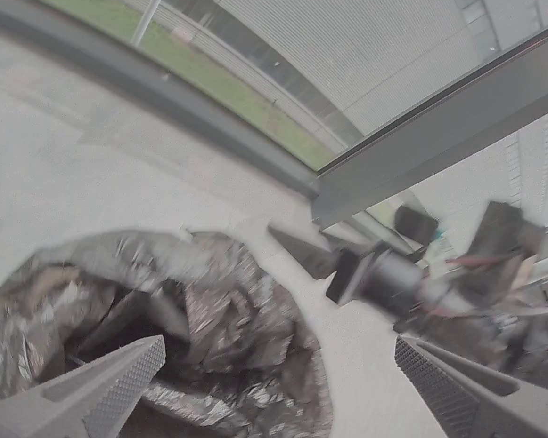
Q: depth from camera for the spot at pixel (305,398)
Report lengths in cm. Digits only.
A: 18.5
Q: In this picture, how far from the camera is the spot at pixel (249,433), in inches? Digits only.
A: 6.7
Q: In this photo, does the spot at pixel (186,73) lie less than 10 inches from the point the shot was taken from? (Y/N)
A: N
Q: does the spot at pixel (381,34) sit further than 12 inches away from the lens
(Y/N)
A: Y
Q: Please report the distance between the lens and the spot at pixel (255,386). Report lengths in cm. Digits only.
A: 20.0
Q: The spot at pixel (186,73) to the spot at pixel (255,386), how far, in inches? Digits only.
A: 24.1
